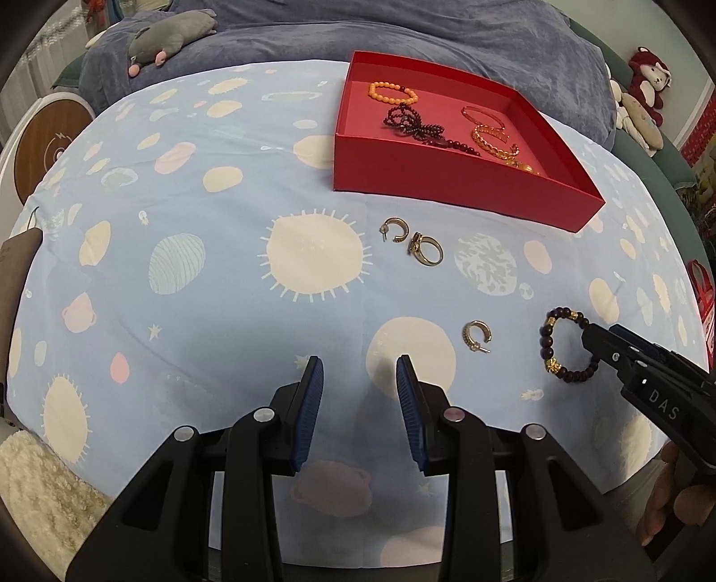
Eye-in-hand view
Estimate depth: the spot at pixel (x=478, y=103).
About 30.3cm
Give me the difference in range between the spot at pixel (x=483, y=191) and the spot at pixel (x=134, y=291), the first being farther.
About 4.1cm
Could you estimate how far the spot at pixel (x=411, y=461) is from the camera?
About 11.7cm
